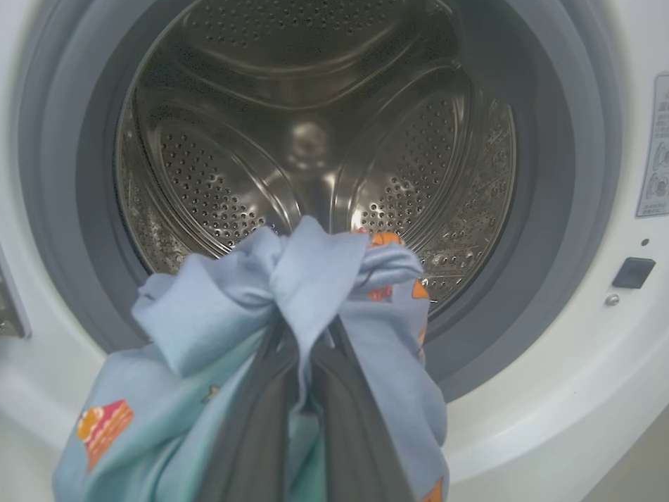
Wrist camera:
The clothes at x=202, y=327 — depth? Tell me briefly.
Its depth is about 4 inches.
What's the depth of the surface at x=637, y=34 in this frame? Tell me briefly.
Close to 7 inches.
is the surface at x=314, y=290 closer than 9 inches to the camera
Yep
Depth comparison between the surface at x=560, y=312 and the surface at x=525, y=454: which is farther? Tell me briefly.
The surface at x=525, y=454 is more distant.
